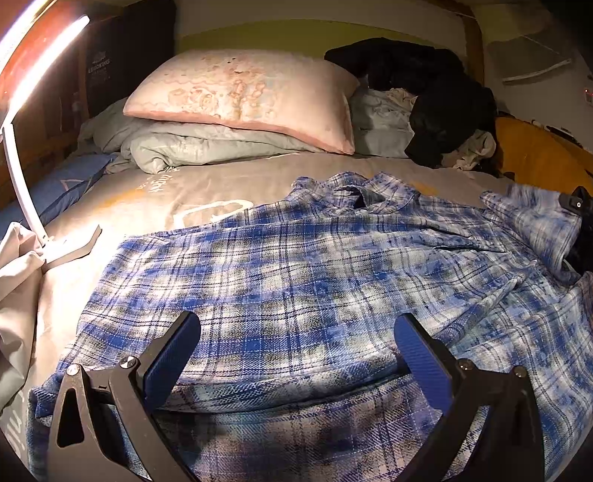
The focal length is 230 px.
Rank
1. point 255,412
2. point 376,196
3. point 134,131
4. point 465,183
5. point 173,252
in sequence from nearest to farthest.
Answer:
point 255,412 → point 173,252 → point 376,196 → point 465,183 → point 134,131

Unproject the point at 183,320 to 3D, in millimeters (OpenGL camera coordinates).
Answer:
(-53, -37, -94)

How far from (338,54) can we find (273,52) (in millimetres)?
282

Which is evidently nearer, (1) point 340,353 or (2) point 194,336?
(2) point 194,336

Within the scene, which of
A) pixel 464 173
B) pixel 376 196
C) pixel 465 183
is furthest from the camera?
pixel 464 173

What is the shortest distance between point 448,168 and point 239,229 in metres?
0.579

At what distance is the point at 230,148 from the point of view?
0.543m

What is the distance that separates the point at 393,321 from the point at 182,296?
167 mm

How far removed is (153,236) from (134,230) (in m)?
0.085

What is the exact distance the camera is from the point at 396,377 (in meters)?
0.103

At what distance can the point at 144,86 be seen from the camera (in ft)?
1.443

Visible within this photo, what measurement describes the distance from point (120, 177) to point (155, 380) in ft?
2.489

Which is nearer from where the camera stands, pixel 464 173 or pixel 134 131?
pixel 464 173

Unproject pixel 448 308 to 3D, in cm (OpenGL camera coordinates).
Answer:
(11.8, -5.1, -14.3)

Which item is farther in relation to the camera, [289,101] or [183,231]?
[289,101]

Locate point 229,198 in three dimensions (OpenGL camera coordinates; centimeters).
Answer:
(-11.4, 7.4, -37.7)

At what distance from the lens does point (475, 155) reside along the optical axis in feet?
1.735

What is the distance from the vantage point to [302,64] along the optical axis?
495 millimetres

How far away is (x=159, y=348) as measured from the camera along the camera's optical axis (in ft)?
0.238

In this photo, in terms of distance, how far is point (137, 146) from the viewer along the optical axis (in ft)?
1.678

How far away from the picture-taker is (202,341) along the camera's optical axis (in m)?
0.137

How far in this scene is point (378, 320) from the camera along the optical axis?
0.482 ft

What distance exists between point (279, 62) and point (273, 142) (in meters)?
0.243
